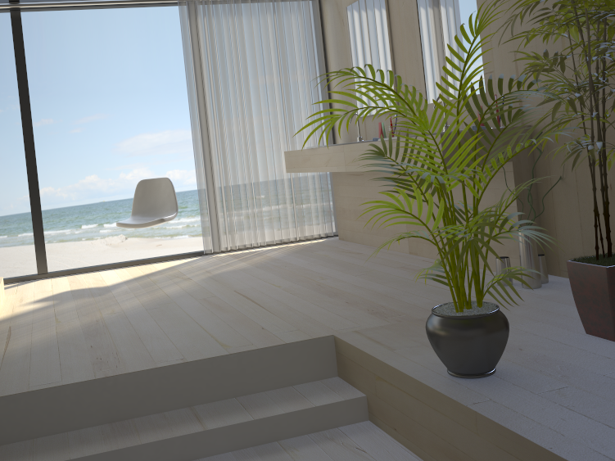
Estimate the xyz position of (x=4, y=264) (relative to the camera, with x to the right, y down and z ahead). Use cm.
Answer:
(-627, 70, 1480)

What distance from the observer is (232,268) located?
5087mm

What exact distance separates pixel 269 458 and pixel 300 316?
3.15 feet

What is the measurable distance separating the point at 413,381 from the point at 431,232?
1.62 ft

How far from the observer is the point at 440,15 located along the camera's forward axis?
14.5 ft

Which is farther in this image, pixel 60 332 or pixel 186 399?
pixel 60 332

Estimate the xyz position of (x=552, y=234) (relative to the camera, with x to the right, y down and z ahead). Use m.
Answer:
(1.23, 0.01, 3.77)

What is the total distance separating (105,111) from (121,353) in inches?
517

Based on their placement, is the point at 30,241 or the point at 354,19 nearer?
the point at 354,19

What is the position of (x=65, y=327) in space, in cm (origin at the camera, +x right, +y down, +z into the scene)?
(-122, 49, 365)

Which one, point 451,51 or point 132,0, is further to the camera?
point 132,0

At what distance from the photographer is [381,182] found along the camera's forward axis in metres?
5.19

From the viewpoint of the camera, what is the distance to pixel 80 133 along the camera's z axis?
49.9ft

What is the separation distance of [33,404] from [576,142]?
6.98ft

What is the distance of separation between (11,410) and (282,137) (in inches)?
146

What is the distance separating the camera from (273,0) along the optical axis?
5856 mm

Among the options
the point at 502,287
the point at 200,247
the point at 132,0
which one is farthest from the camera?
the point at 200,247

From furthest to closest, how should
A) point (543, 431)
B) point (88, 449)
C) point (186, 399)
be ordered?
point (186, 399), point (88, 449), point (543, 431)

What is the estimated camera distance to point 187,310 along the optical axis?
379cm

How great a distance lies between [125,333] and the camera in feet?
11.2

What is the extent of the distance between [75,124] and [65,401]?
13.4 m

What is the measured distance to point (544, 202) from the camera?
3.78 m

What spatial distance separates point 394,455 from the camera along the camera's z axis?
8.17 feet
